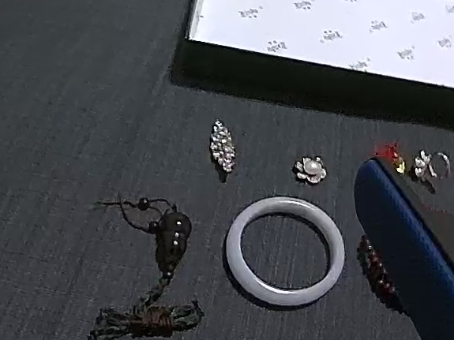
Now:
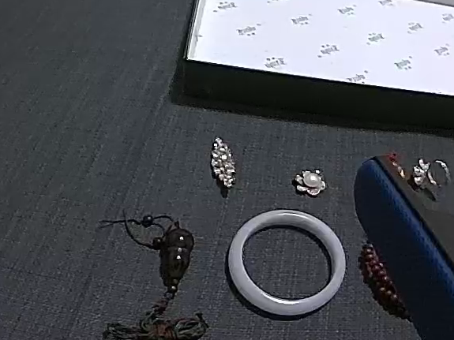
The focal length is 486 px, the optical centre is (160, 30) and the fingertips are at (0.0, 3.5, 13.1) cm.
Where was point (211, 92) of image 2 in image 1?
[210, 73]
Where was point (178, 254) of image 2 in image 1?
[175, 239]
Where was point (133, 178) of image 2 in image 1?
[128, 158]
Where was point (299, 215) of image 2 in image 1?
[298, 203]
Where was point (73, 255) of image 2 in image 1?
[66, 235]
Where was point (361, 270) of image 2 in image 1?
[359, 260]
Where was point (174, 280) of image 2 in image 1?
[170, 265]
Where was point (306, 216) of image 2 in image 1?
[305, 204]
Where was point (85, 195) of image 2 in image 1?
[79, 174]
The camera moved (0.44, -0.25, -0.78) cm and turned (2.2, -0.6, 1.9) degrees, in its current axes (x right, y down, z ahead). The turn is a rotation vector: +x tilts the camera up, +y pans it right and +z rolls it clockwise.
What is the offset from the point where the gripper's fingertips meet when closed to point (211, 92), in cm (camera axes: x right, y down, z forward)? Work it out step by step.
Match in image 1: (210, 73)
Lens distortion: small
With the camera's turn undone = (210, 73) rotated by (-2.2, 0.6, -1.9) degrees = (217, 90)
Parallax in x = 217 − 211 = 6 px, too small to triangulate
Depth ≈ 36.3 cm
Right of the camera = (x − centre x) × depth ÷ focal length = (211 − 160) × 36.3 ÷ 486 = 3.8 cm
Down from the camera = (y − centre y) × depth ÷ focal length = (92 − 30) × 36.3 ÷ 486 = 4.6 cm
Offset = (right, down, depth) − fingertips = (3.8, 4.6, 36.3) − (0.0, 3.5, 13.1) = (3.8, 1.1, 23.2) cm
Between the fingers? no
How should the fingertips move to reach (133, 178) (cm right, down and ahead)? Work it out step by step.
Match in image 1: (128, 158)
Lens distortion: small
With the camera's turn undone = (128, 158) rotated by (-2.2, 0.6, -1.9) degrees = (137, 179)
Parallax in x = 137 − 133 = 4 px, too small to triangulate
Depth ≈ 30.5 cm
Right of the camera ≈ -1.8 cm
Down from the camera ≈ 9.6 cm
Offset = (right, down, depth) − fingertips = (-1.8, 9.6, 30.5) − (0.0, 3.5, 13.1) = (-1.8, 6.1, 17.4) cm
Between the fingers? no
